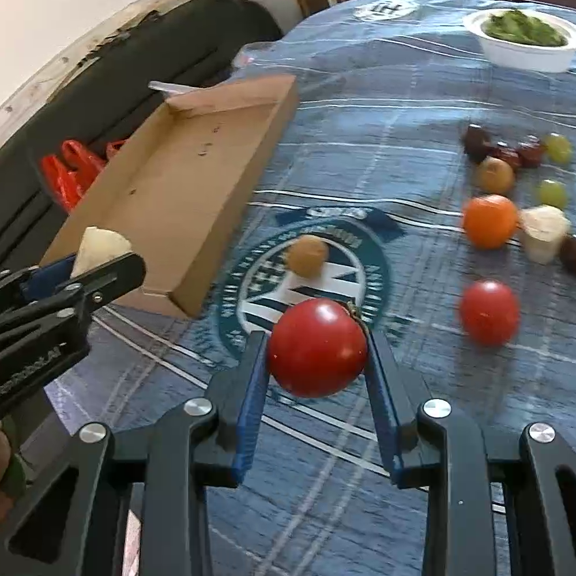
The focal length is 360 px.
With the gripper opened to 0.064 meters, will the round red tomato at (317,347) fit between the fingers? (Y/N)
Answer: Y
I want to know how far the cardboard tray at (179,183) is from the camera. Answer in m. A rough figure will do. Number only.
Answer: 0.35
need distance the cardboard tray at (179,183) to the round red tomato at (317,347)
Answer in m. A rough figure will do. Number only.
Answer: 0.31
